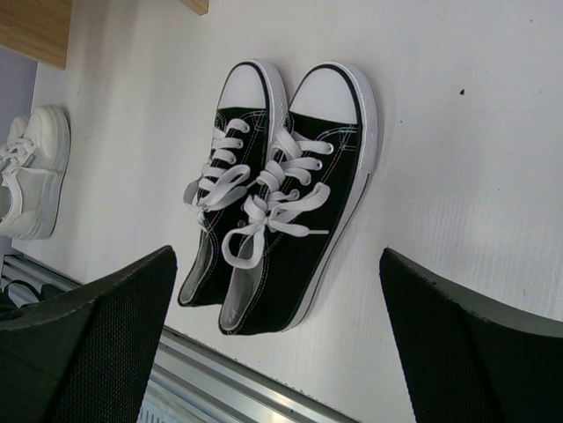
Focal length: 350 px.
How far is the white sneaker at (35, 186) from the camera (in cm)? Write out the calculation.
Real size ≈ 22.7 cm
Edge pixels: (35, 110), (35, 238)
Apparent size = 238 - 110 = 128 px
Distance = focal length × real size / apparent size = 350 × 22.7 / 128 = 62.1 cm
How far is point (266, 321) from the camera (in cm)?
29.8
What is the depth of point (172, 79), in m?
0.465
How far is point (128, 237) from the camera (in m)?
0.497
